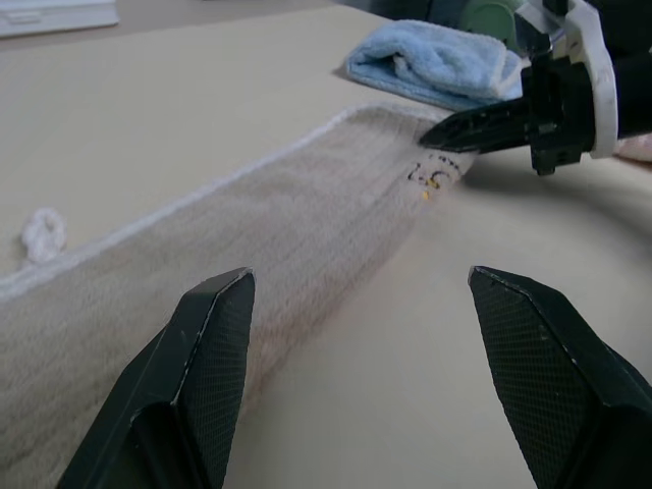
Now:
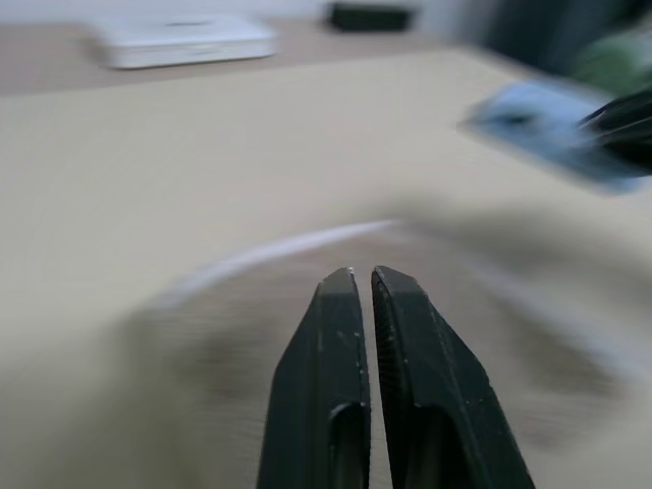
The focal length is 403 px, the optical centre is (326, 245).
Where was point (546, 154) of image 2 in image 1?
[421, 89]
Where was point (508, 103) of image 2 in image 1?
[376, 41]
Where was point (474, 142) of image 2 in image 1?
[346, 86]
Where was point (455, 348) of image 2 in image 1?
on the gripper
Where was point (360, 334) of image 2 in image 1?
on the gripper
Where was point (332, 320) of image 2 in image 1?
on the gripper
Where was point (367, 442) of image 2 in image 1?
on the gripper
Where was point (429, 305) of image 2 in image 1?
on the gripper
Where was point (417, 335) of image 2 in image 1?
on the gripper
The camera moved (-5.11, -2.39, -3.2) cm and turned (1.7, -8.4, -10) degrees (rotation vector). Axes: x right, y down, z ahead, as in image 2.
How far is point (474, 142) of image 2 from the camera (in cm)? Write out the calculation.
Match in image 1: (346, 86)
Lens distortion: small
Without the rotation = (346, 86) rotated by (-1.7, 8.4, 10) degrees = (432, 107)
Disparity in x = 432 - 474 = -42 px
Pixels from centre = 432 - 326 = 106 px
Depth = (focal length * move right - pixels from centre * move ahead) / disparity = (403 * (-5.11) - 106 * (-3.2)) / (-42) = (-2059.33 - (-339.2)) / (-42) = -1720.13 / (-42) = 41.0 cm
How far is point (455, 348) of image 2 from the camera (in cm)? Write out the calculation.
Match in image 1: it moves with the camera, so can't triangulate
Estimated depth ~ 6.7 cm
